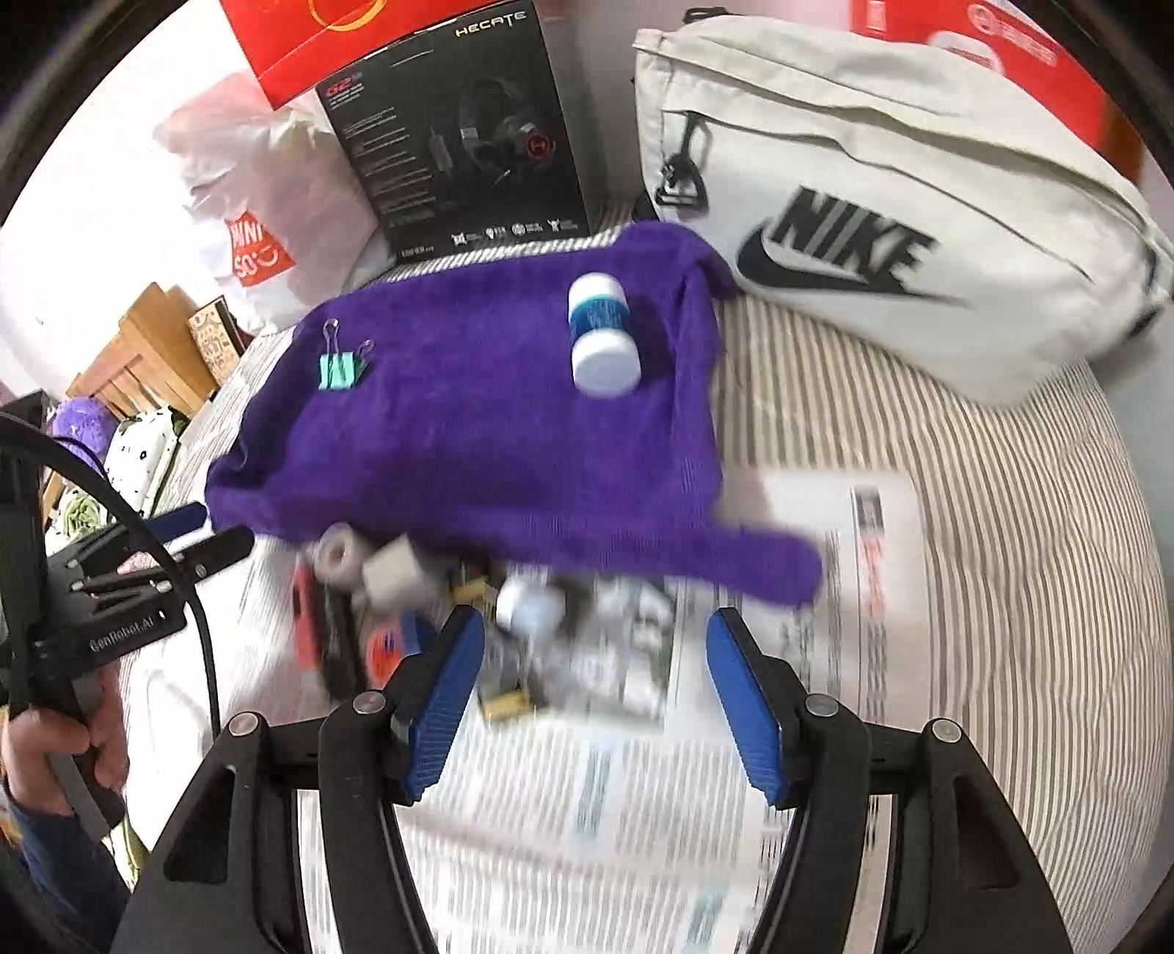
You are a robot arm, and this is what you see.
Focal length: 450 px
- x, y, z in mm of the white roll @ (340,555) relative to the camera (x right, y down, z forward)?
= [-132, 28, 205]
